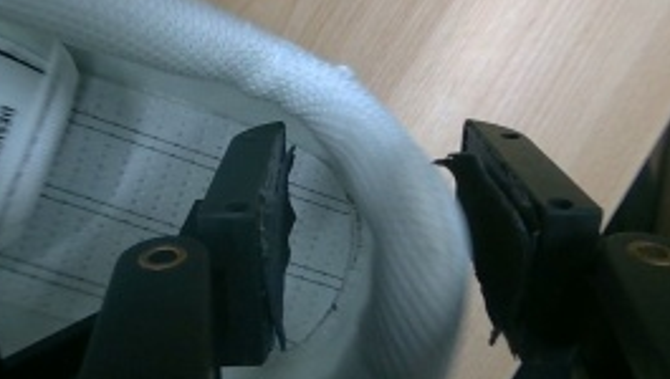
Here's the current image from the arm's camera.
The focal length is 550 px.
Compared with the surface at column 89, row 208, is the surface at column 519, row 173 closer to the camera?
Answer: Yes.
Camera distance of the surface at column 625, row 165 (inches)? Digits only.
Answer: 7.1
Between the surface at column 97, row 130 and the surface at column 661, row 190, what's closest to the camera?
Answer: surface at column 97, row 130
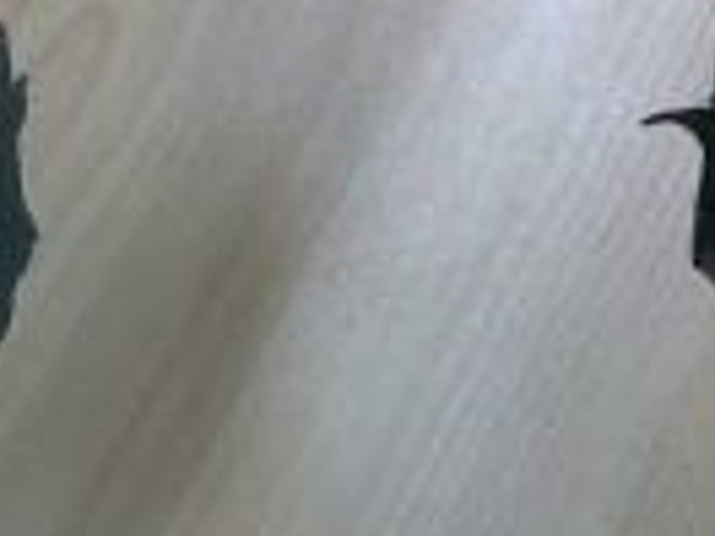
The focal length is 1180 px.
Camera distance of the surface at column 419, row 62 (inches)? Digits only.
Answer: 6.9
